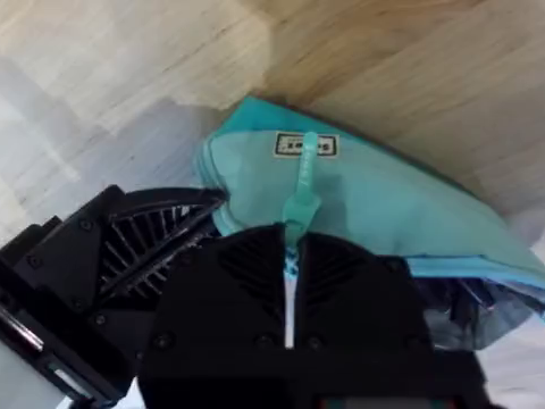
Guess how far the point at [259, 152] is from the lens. Around 22.5 cm.
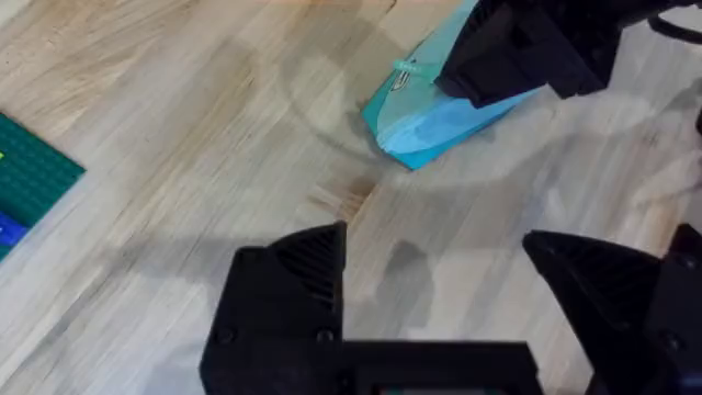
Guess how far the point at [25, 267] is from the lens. Around 28.8 cm.
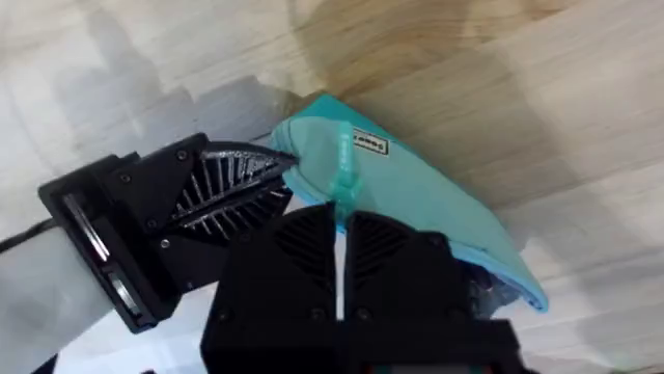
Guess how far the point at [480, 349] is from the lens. Around 9.9 cm.
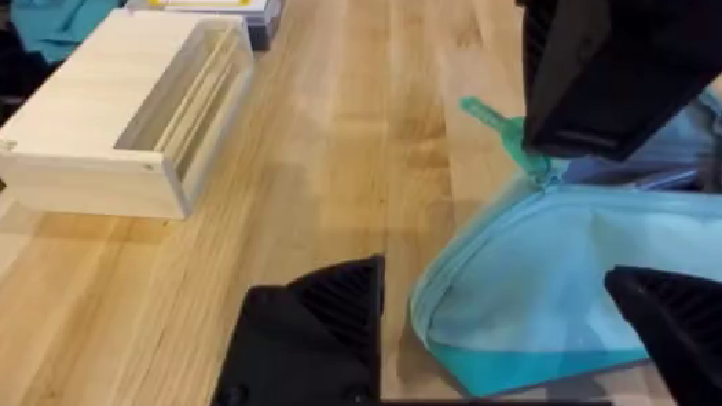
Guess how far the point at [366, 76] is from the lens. Around 45.9 cm.
